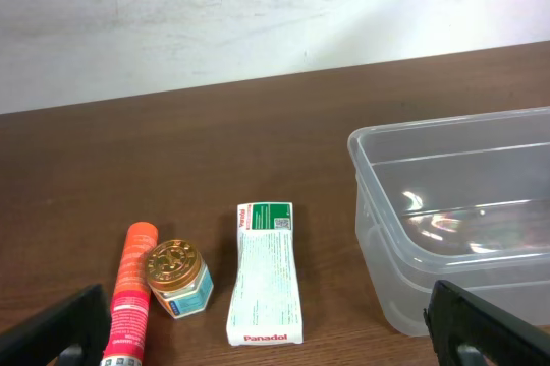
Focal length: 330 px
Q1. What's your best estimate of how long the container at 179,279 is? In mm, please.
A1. A ruler laid along the container at 179,279 would read about 60 mm.

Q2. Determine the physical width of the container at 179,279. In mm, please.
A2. The width of the container at 179,279 is 40 mm.

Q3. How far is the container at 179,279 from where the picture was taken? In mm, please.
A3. In camera coordinates, the container at 179,279 has a depth of 230 mm.

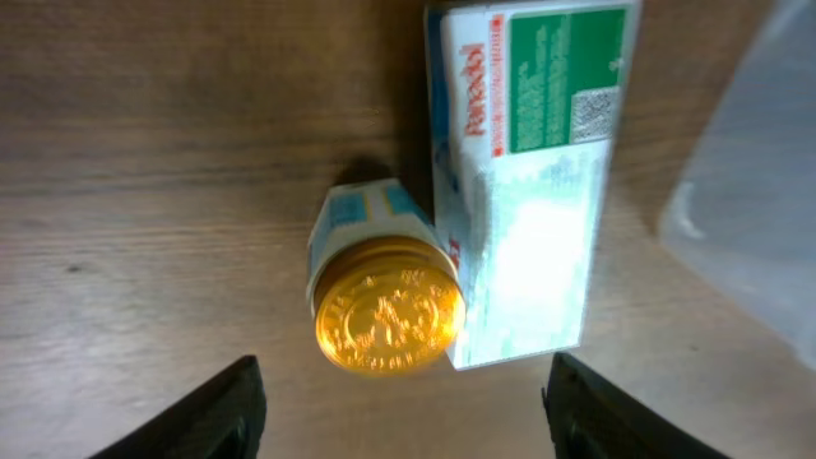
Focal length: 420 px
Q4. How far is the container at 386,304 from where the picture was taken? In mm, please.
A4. In camera coordinates, the container at 386,304 has a depth of 95 mm.

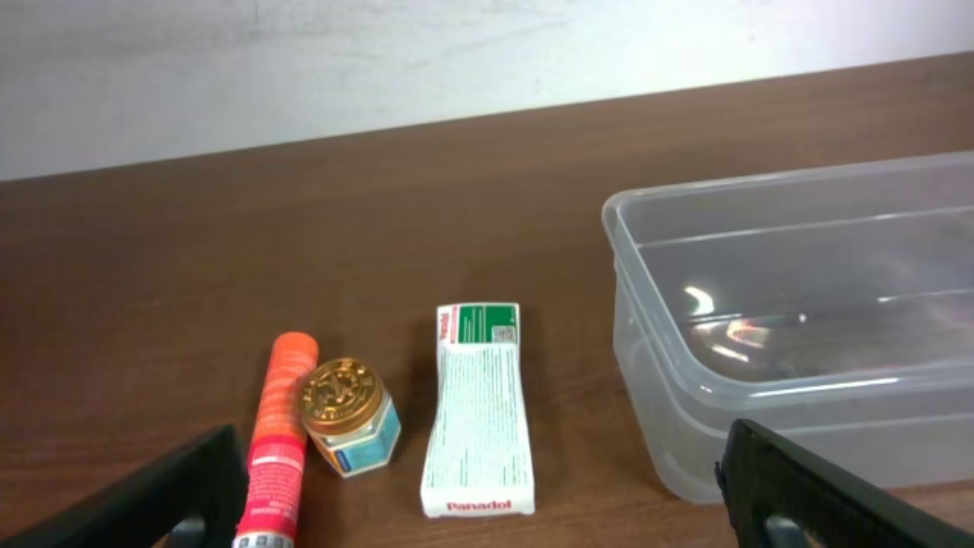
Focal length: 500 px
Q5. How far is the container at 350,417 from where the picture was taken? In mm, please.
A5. In camera coordinates, the container at 350,417 has a depth of 231 mm.

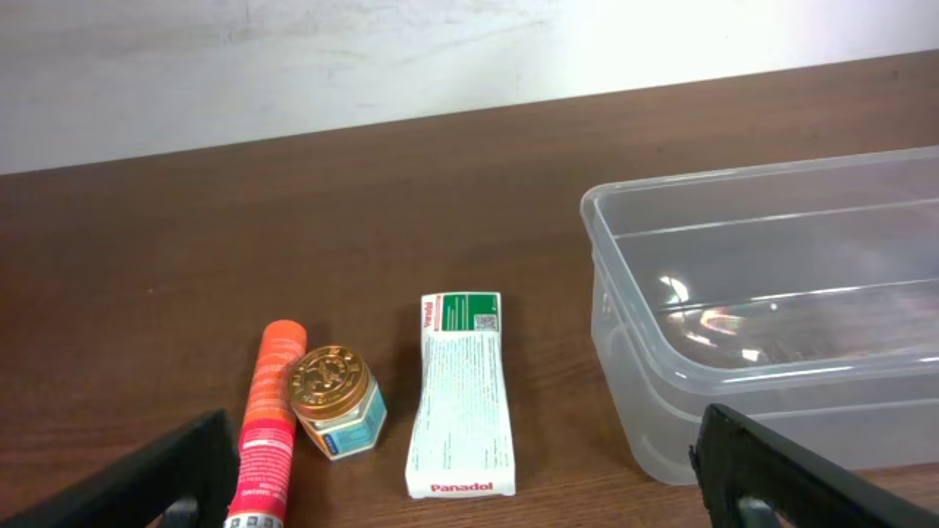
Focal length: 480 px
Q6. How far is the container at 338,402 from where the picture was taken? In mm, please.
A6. In camera coordinates, the container at 338,402 has a depth of 231 mm.

